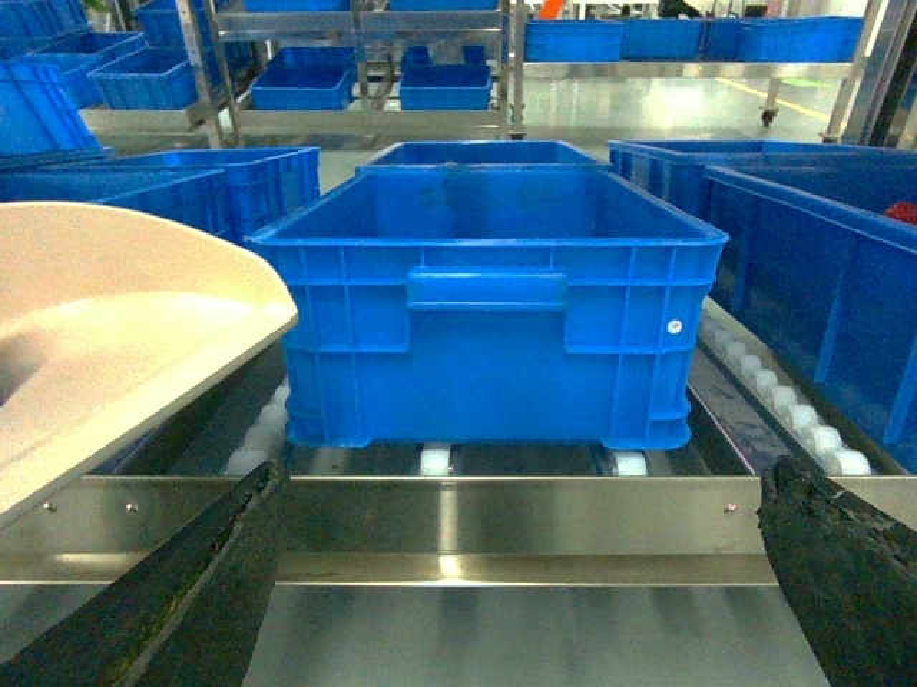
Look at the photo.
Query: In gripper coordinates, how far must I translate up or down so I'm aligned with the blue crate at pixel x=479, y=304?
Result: 8.6 centimetres down
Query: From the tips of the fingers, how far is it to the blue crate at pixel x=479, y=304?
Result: roughly 27.6 centimetres
